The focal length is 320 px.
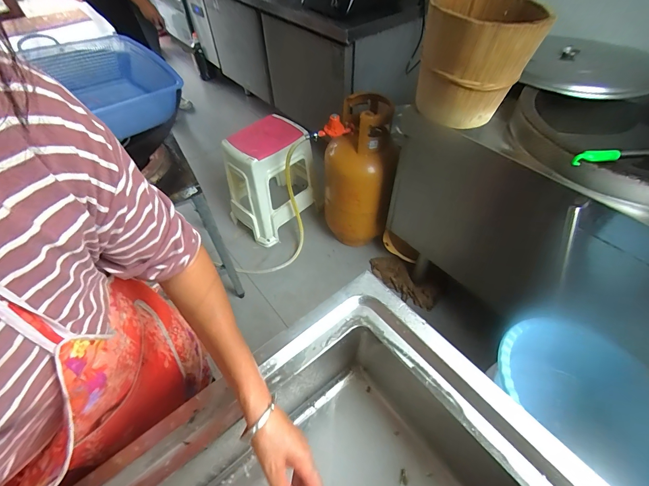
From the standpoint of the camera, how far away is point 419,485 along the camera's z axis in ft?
1.743

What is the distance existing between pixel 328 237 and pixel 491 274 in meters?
0.789

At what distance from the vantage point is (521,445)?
39.6 centimetres

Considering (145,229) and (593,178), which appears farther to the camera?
(593,178)

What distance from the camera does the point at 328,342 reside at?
0.492m

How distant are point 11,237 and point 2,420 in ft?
0.420

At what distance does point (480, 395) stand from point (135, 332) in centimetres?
50.1

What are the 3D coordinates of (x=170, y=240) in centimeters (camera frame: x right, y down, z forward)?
(-17.4, -0.3, 35.7)

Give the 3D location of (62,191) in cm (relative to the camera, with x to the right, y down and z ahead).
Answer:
(-18.1, -3.5, 21.7)

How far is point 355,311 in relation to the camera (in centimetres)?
52.1

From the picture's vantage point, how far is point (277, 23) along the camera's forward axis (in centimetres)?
184.8

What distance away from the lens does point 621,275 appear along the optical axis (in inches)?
27.90

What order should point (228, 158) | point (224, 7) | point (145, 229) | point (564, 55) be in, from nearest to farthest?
point (145, 229)
point (564, 55)
point (228, 158)
point (224, 7)

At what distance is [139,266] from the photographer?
13.77 inches

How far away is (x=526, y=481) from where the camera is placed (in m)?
0.375

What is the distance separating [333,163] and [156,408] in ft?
3.499

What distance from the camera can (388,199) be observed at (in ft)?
4.179

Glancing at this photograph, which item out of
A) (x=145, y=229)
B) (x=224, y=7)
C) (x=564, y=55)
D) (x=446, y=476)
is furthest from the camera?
(x=224, y=7)

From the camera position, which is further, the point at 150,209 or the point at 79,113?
the point at 150,209

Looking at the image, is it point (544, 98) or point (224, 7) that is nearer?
point (544, 98)

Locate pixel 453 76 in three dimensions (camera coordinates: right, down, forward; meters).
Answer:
(0.303, -0.392, 0.741)

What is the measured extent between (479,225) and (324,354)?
77.6 centimetres

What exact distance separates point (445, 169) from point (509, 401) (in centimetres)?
75.6
